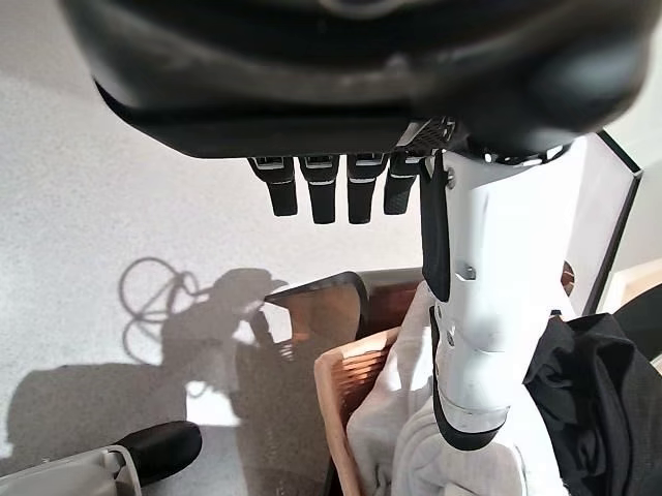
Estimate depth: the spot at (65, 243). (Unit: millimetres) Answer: about 466 mm
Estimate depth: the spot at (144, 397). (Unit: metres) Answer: about 0.437 m
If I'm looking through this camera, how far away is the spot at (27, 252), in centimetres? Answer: about 44.4 cm
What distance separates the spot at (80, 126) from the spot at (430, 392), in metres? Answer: about 0.640 m
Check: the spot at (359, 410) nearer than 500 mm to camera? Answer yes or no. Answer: yes
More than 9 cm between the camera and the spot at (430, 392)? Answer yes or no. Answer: yes
